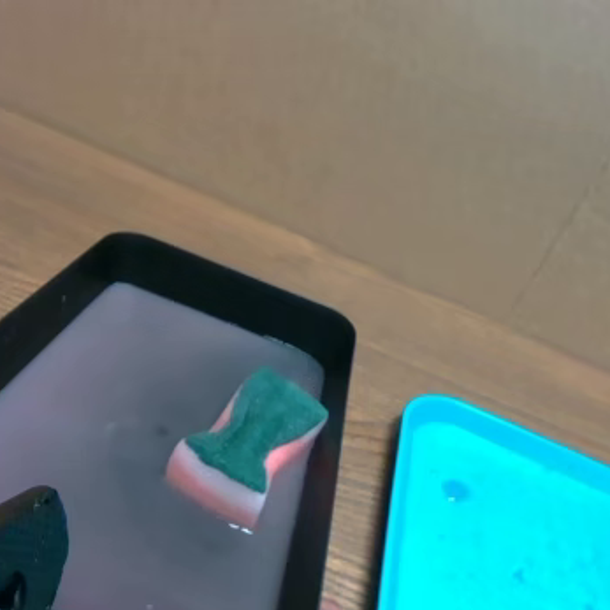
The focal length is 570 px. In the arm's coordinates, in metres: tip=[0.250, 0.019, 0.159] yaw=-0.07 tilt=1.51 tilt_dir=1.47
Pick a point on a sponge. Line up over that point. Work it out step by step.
Sponge: at (227, 459)
Spot straight below the gripper: below the image
Error right in the image ≈ -0.004 m
Error up in the image ≈ 0.146 m
Image right, in the arm's axes = (cos(yaw), sin(yaw)) = (cos(-0.07), sin(-0.07)) = (0.998, -0.070)
Image up, in the arm's axes = (-sin(yaw), cos(yaw)) = (0.070, 0.998)
Move = error right × image right + error up × image up = -0.004 × (0.998, -0.070) + 0.146 × (0.070, 0.998) = (0.006, 0.146) m
New position = tip + move = (0.250, 0.019) + (0.006, 0.146) = (0.256, 0.165) m
Length of the move = √(0.006² + 0.146²) = 0.146 m
Lined up to begin with (within 0.02 m)? 0.146 ≥ 0.02, so no
